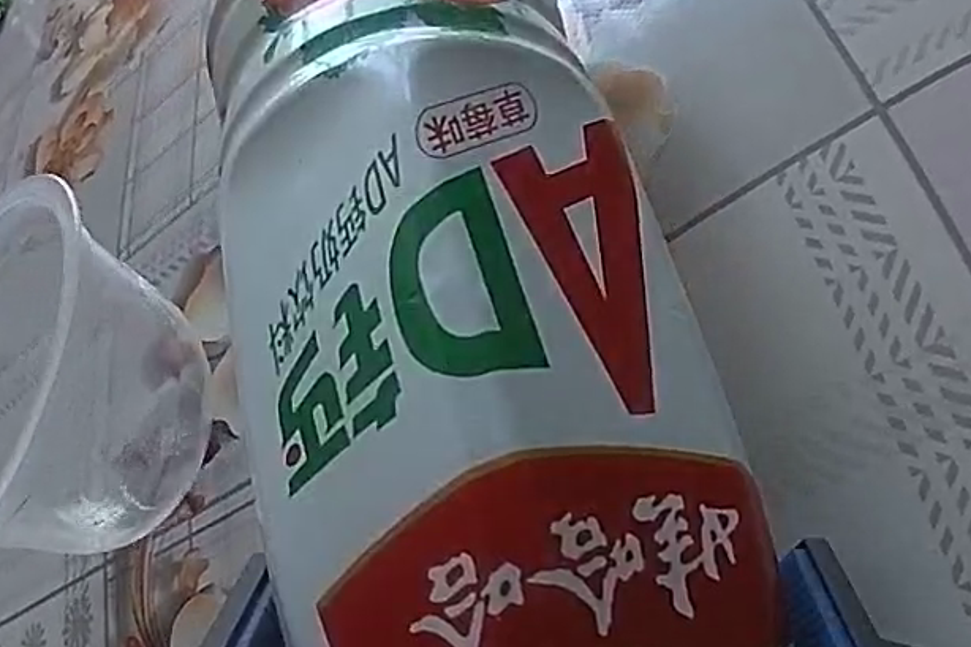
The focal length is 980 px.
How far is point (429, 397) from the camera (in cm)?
10.2
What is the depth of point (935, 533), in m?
0.117
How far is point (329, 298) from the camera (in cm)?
11.2
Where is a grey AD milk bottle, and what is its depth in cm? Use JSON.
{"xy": [498, 427], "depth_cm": 9.8}
